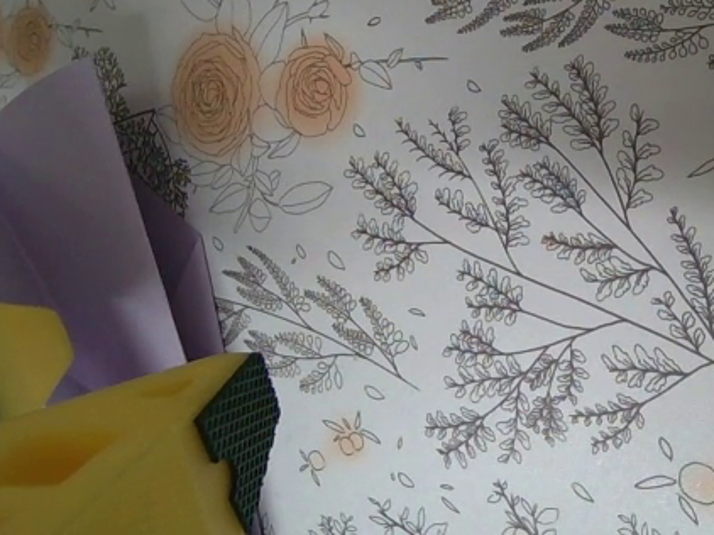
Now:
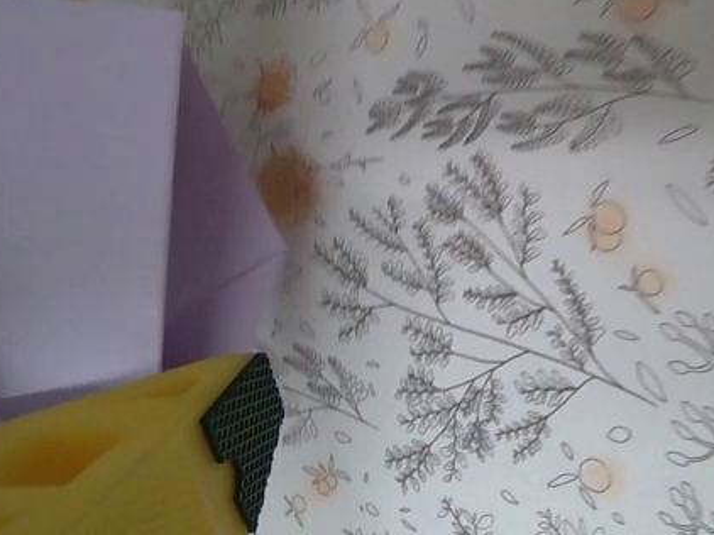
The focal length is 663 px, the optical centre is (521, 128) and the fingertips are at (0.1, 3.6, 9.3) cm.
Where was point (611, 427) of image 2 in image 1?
out of view
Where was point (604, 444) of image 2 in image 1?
out of view
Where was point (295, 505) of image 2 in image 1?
[312, 461]
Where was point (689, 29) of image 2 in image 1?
out of view
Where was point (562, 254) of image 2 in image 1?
[684, 202]
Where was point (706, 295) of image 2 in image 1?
out of view
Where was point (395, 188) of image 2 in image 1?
[459, 97]
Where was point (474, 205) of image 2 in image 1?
[566, 128]
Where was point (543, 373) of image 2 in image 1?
[643, 349]
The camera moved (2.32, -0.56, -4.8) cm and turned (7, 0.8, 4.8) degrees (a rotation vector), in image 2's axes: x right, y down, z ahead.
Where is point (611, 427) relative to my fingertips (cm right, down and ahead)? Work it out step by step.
Match in image 1: out of view, so can't triangulate
Estimated depth ≈ 17.7 cm
Right of the camera = (x - centre x) * depth / focal length = (611 - 521) * 17.7 / 663 = 2.4 cm
Down from the camera = (y - centre y) * depth / focal length = (427 - 128) * 17.7 / 663 = 8.0 cm
Offset = (right, down, depth) - fingertips = (2.4, 8.0, 17.7) - (0.1, 3.6, 9.3) = (2.3, 4.4, 8.4) cm
Is that point where the fingertips would close? no
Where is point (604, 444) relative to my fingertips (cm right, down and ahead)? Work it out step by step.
Match in image 1: out of view, so can't triangulate
Estimated depth ≈ 17.8 cm
Right of the camera = (x - centre x) * depth / focal length = (604 - 521) * 17.8 / 663 = 2.2 cm
Down from the camera = (y - centre y) * depth / focal length = (444 - 128) * 17.8 / 663 = 8.5 cm
Offset = (right, down, depth) - fingertips = (2.2, 8.5, 17.8) - (0.1, 3.6, 9.3) = (2.1, 4.9, 8.5) cm
Is that point where the fingertips would close? no
